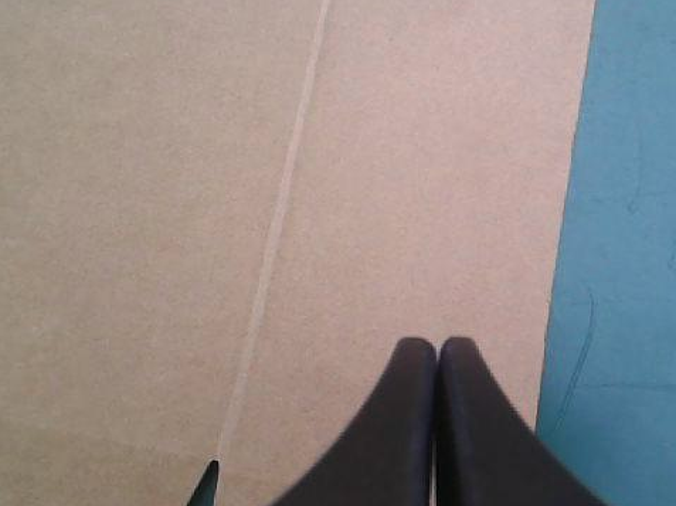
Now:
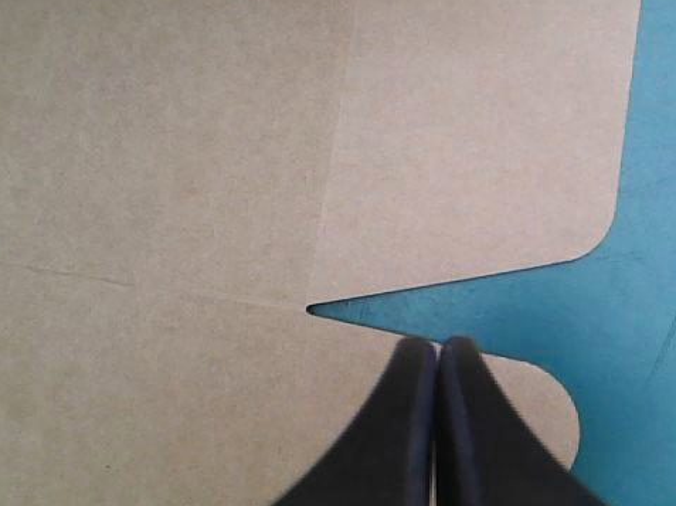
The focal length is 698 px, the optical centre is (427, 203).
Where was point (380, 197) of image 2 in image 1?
[290, 262]
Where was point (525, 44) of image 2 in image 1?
[426, 111]
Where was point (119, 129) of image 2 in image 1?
[24, 204]
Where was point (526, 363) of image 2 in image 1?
hidden
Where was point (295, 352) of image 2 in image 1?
[206, 422]
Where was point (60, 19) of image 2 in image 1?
out of view
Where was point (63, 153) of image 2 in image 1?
out of view
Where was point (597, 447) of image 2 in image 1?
hidden
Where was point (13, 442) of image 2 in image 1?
out of view
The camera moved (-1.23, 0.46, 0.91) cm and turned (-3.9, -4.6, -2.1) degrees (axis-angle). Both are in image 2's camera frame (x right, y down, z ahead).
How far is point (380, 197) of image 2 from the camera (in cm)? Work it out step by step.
In image 1: (290, 262)
Lens distortion: small
With the camera's turn undone = (290, 262) rotated by (3.9, 4.6, 2.1) degrees = (347, 210)
Shift in x = 347 − 380 = -33 px
Pixels from centre = 347 − 427 = -80 px
Depth = (focal length × move right − pixels from centre × move ahead) ÷ shift = (698 × (-1.23) − (-80) × 0.91) ÷ (-33) = (-858.54 − (-72.8)) ÷ (-33) = -785.74 ÷ (-33) = 23.8 cm
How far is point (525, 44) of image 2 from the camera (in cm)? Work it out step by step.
In image 1: (426, 111)
Lens distortion: small
With the camera's turn undone = (426, 111) rotated by (3.9, 4.6, 2.1) degrees = (487, 63)
Shift in x = 487 − 525 = -38 px
Pixels from centre = 487 − 427 = 60 px
Depth = (focal length × move right − pixels from centre × move ahead) ÷ shift = (698 × (-1.23) − 60 × 0.91) ÷ (-38) = (-858.54 − 54.6) ÷ (-38) = -913.14 ÷ (-38) = 24.0 cm
